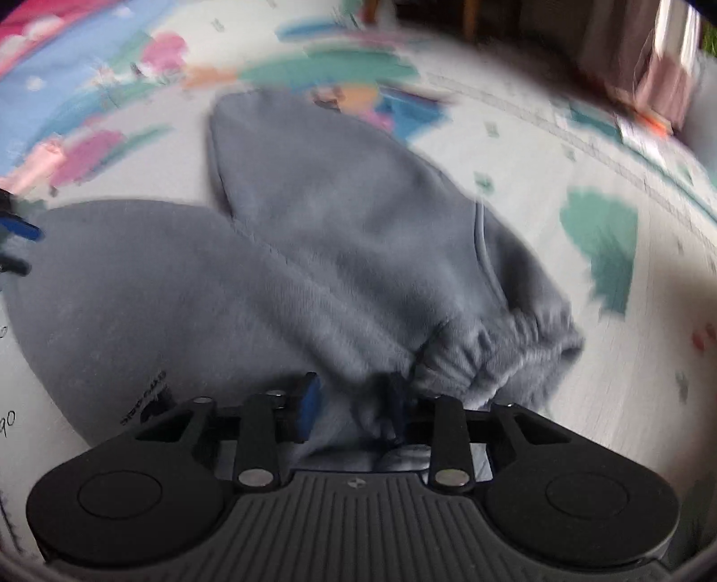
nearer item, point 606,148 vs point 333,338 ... point 333,338
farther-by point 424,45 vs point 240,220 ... 0.444 meters
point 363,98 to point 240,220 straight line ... 0.301 meters
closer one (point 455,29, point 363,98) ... point 363,98
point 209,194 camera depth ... 0.272 meters
